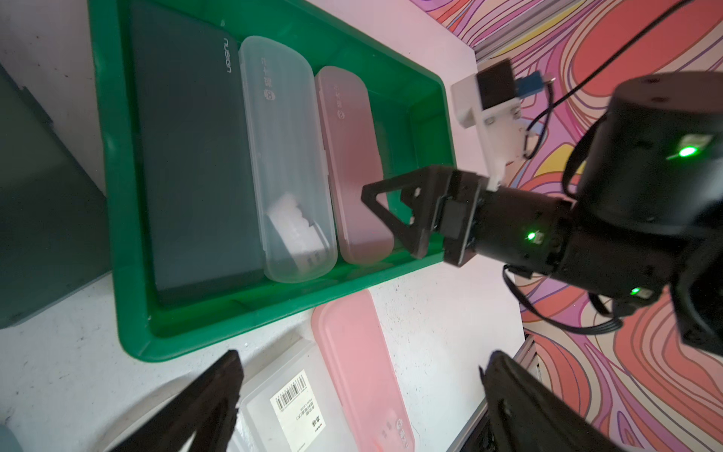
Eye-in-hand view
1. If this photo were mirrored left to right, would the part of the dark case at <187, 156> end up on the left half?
no
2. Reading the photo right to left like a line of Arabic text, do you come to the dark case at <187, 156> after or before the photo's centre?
after
